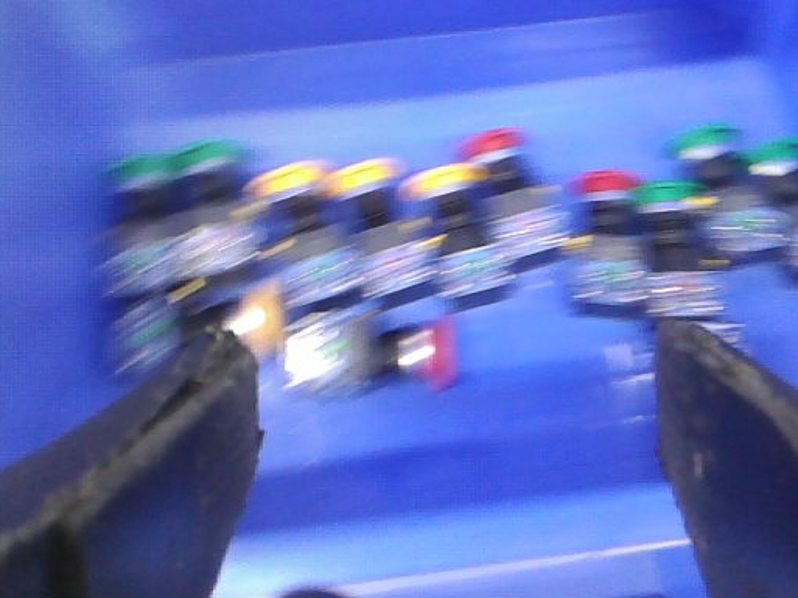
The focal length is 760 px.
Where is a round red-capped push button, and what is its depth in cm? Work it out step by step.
Pixel: (500, 139)
Edges: (460, 149), (522, 133)
Size in the image = √((522 − 460)² + (149 − 133)²) = 64 px
Real size ≈ 3.6 cm
Depth = focal length × real size ÷ size in the image = 760 × 3.6 ÷ 64 = 42.8 cm
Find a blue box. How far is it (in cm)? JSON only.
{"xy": [341, 11], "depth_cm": 46.0}
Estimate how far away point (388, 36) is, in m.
0.49
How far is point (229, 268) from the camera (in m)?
0.40
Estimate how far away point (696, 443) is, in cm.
10.4
